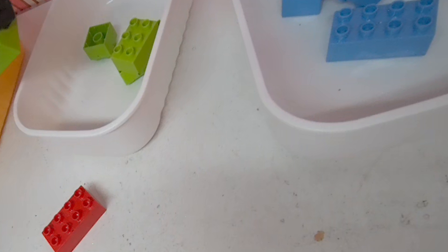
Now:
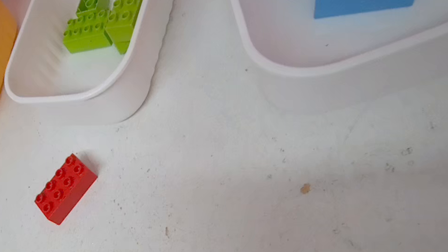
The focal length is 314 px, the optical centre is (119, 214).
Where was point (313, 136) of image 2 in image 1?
[326, 181]
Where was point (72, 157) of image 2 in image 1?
[81, 189]
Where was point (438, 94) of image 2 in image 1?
out of view
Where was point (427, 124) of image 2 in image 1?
[442, 177]
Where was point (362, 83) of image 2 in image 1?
[379, 137]
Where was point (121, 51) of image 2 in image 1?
[129, 83]
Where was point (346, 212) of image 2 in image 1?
out of view
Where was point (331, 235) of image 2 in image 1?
out of view
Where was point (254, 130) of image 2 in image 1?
[266, 172]
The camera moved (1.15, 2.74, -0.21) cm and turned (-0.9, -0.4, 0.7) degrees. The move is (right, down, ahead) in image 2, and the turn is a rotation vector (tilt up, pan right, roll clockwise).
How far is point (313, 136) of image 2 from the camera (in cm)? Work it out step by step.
In image 1: (326, 181)
Lens distortion: small, but non-square pixels can throw off triangulation
Estimated depth ≈ 24.2 cm
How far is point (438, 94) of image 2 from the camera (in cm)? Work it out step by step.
In image 1: out of view, so can't triangulate
Estimated depth ≈ 21.3 cm
